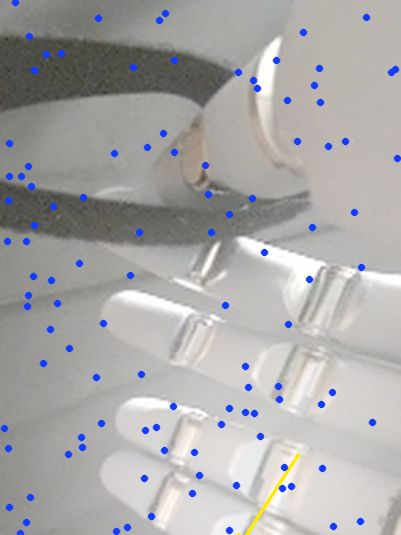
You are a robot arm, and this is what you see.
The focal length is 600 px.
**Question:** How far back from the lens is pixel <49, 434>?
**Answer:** 491 millimeters

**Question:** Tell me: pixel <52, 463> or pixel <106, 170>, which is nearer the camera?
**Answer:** Pixel <52, 463>

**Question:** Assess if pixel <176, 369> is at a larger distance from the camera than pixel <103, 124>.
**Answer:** Nope

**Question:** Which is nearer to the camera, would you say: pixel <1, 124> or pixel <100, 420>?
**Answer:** Pixel <100, 420>

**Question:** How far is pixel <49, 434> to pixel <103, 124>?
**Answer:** 297 millimeters

